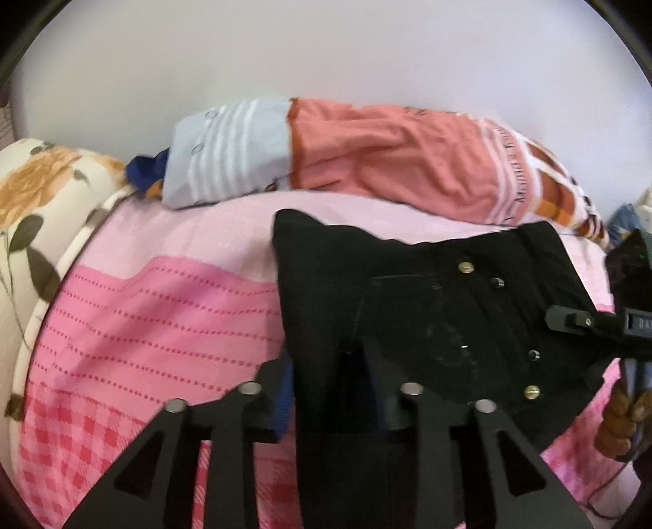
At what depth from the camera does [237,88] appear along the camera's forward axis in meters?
0.288

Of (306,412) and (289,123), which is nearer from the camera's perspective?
(306,412)

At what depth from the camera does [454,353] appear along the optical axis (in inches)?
5.57

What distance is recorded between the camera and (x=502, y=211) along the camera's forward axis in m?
0.289

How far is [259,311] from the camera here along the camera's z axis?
0.176 meters

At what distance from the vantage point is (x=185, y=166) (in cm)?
22.4

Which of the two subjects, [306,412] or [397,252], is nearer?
[306,412]

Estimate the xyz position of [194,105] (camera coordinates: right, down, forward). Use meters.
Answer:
(-0.214, -0.277, 0.295)

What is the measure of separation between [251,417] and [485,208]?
0.354 meters

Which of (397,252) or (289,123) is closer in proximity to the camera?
(397,252)

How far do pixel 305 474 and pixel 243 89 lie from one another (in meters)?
0.449

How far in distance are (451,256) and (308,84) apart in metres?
0.322

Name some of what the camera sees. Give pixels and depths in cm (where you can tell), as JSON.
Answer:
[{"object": "pink bedspread", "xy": [162, 318], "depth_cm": 15.3}, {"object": "floral cushion", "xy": [41, 195]}, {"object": "wall", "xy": [326, 49]}]

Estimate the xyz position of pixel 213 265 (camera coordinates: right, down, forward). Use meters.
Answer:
(-0.089, -0.008, 0.182)

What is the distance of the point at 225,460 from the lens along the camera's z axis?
46 millimetres

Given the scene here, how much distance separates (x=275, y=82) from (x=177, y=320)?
0.353m

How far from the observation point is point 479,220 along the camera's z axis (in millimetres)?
294

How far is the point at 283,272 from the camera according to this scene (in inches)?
6.26
